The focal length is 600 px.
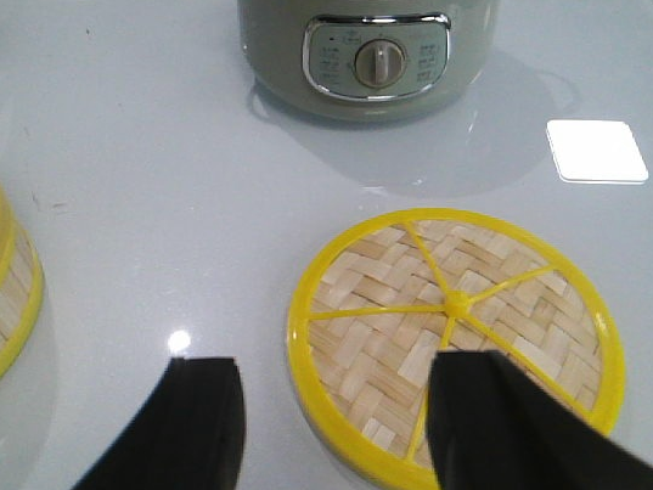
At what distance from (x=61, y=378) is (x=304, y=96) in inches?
11.95

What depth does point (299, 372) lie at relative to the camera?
38.6 centimetres

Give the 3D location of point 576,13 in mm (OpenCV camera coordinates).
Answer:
(292, -270, 701)

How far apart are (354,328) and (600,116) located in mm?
358

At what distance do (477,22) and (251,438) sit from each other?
381 millimetres

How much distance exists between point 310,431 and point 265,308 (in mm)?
99

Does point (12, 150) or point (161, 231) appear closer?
point (161, 231)

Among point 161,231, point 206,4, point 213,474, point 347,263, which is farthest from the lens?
point 206,4

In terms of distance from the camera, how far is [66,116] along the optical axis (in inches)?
22.94

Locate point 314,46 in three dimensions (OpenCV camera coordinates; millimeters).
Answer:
(-10, -162, 488)

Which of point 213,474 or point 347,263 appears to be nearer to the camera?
point 213,474

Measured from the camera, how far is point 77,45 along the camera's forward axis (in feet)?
2.163

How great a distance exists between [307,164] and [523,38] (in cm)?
31.3

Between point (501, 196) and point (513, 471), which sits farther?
point (501, 196)

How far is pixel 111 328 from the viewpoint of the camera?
43.1 cm

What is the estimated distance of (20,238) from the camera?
0.428m

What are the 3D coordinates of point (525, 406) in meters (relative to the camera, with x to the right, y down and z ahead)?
(0.029, 0.023, 0.087)

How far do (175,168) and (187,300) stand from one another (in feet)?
0.480

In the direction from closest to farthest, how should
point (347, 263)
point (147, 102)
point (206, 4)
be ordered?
1. point (347, 263)
2. point (147, 102)
3. point (206, 4)

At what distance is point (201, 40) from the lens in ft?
2.188

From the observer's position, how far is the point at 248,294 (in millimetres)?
452

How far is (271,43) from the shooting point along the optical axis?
520 millimetres

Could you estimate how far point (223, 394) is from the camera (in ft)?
0.305
